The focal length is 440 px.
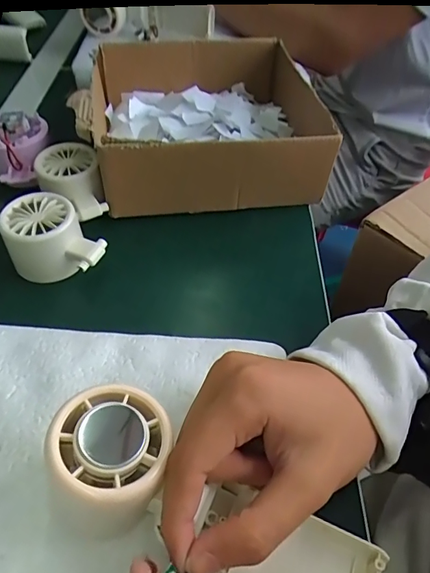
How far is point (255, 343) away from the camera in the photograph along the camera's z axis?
299 millimetres

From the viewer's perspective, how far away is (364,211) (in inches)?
31.88

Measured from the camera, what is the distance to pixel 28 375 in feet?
0.90

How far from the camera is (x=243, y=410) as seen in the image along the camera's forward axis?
7.44 inches

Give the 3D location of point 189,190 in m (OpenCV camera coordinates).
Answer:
(-0.022, -0.082, 0.368)

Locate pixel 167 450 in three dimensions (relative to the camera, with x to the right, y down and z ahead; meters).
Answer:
(-0.021, 0.073, 0.195)

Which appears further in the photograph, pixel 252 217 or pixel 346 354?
pixel 252 217

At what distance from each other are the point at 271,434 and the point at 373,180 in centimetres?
68.5

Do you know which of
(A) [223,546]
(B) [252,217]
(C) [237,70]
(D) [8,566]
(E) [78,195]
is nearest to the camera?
(A) [223,546]

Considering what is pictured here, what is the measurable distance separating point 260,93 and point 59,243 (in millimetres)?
302

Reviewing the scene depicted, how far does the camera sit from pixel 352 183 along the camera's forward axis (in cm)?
76.6

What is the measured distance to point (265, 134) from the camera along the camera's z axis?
438 mm

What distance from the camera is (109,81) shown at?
18.38 inches

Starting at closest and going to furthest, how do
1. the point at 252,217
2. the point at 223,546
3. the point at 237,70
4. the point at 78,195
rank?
the point at 223,546
the point at 78,195
the point at 252,217
the point at 237,70

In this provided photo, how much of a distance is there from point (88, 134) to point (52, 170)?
43 mm

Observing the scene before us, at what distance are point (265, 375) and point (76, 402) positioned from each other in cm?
8.9

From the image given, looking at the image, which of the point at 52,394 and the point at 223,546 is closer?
the point at 223,546

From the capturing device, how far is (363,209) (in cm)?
80.2

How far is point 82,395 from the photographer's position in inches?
8.11

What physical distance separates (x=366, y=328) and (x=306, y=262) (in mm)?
115

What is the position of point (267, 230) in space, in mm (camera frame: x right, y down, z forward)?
(48, -51, 397)

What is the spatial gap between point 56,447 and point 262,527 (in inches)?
3.64

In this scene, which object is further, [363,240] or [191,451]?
[363,240]
